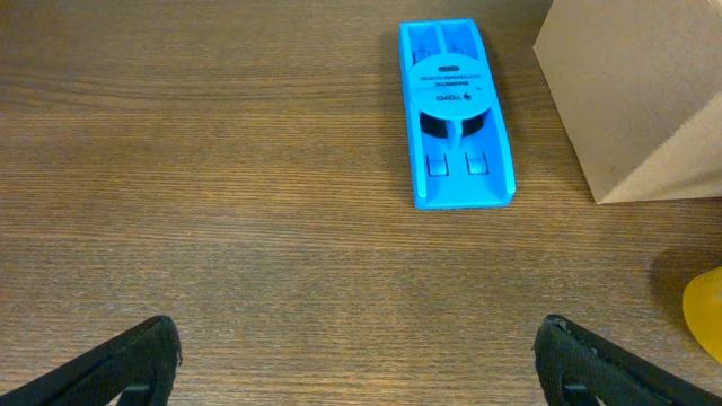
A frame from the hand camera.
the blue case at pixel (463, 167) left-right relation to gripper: right
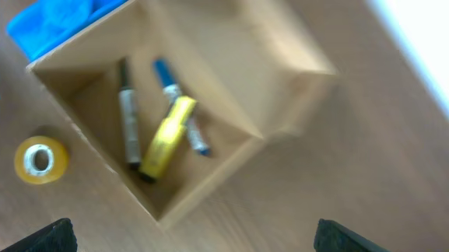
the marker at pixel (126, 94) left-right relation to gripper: left
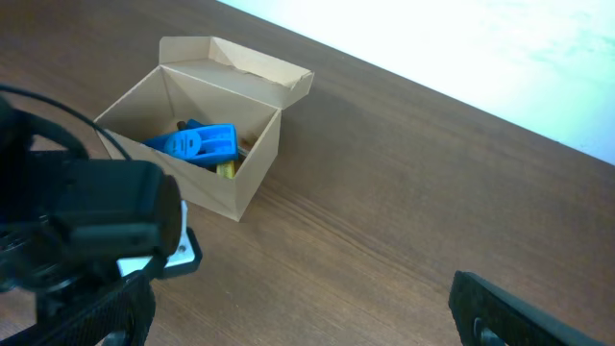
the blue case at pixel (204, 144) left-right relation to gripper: left
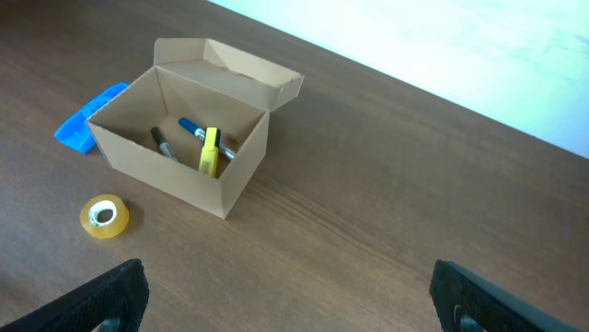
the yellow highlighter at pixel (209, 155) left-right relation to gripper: left
